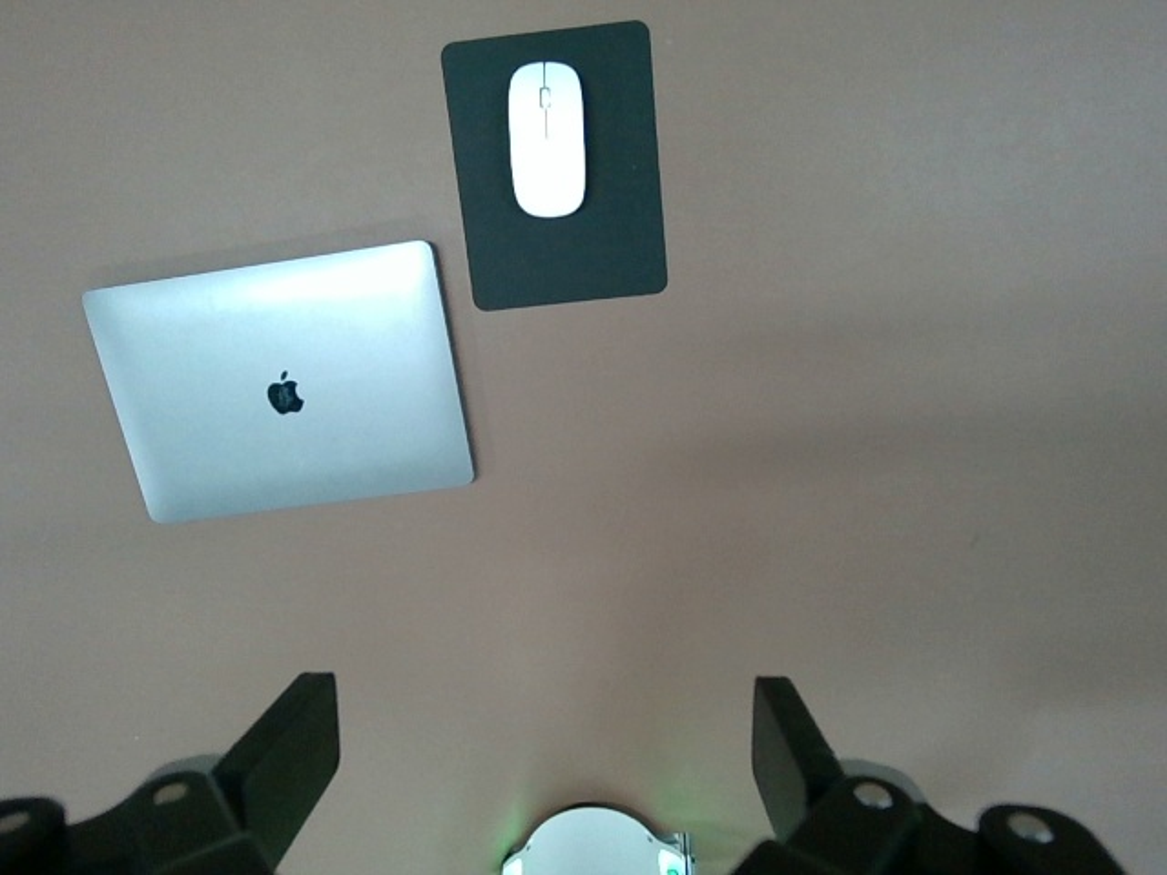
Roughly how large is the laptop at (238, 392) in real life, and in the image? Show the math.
Physical span ≈ 30.4 cm
Edge pixels: (116, 411), (452, 361)
Span in the image = √((452 - 116)² + (411 - 361)²) = 340 px
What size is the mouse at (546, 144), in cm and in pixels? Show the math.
Physical span ≈ 11.4 cm
Edge pixels: (543, 62), (550, 217)
Span in the image = √((550 - 543)² + (217 - 62)²) = 155 px
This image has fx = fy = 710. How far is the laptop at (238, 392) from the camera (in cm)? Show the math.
Distance = focal length · physical span / span in the image = 710 · 30.4 / 340 = 63.5 cm
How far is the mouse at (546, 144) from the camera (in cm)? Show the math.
Distance = focal length · physical span / span in the image = 710 · 11.4 / 155 = 52.2 cm
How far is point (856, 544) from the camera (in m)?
0.65
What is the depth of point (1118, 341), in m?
0.60
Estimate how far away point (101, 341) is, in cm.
60.4
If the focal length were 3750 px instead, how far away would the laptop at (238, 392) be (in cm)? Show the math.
Distance = focal length · physical span / span in the image = 3750 · 30.4 / 340 = 335.3 cm
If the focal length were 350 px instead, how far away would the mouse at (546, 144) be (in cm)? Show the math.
Distance = focal length · physical span / span in the image = 350 · 11.4 / 155 = 25.7 cm
